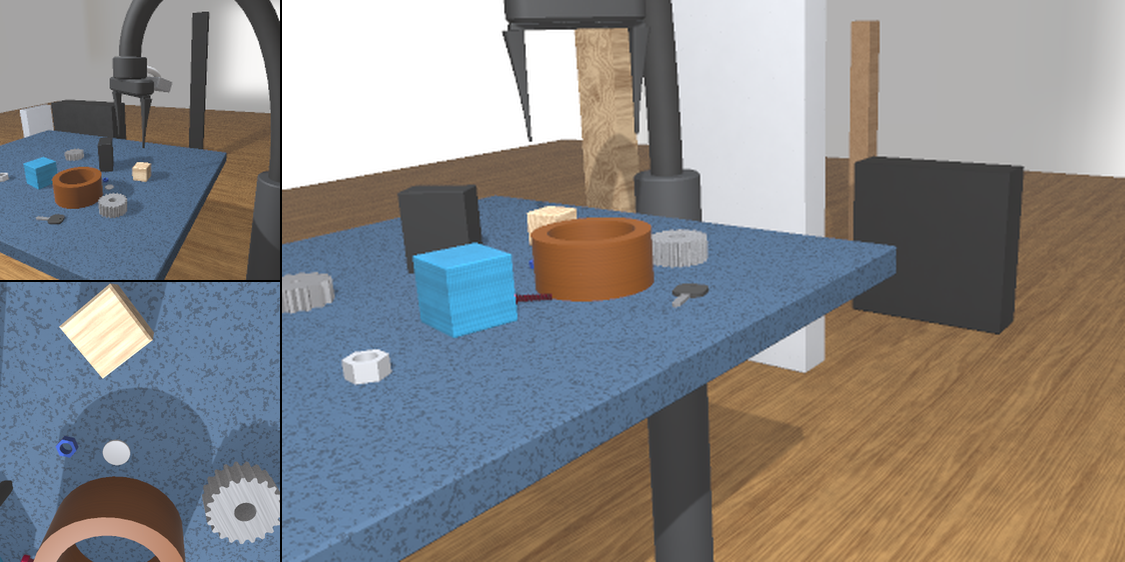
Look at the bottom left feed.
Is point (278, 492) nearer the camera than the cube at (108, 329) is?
No
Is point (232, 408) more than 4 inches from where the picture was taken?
Yes
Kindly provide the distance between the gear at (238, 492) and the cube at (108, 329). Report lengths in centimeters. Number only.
13.8
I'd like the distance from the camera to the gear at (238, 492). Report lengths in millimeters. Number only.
225
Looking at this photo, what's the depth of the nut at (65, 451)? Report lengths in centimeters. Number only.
24.3
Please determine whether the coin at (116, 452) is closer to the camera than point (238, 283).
No
